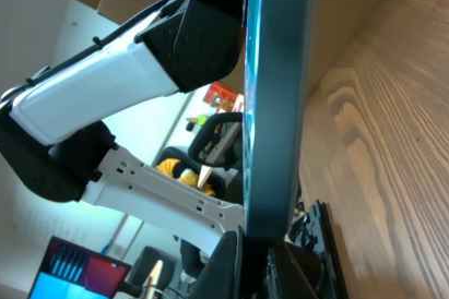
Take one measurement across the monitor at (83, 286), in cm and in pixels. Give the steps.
Real span: about 32.2 cm
Endpoints: (38, 269), (111, 298)
Span in pixels = sqrt((111 - 38)^2 + (298 - 269)^2) = 79 px
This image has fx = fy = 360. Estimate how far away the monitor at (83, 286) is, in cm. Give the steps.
Distance from the camera = focal length * real span / span in pixels = 360 * 32.2 / 79 = 146.7 cm
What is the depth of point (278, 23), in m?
0.046
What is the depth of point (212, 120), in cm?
195.6
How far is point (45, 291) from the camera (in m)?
1.492
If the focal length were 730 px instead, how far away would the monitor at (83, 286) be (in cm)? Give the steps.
Distance from the camera = focal length * real span / span in pixels = 730 * 32.2 / 79 = 297.5 cm
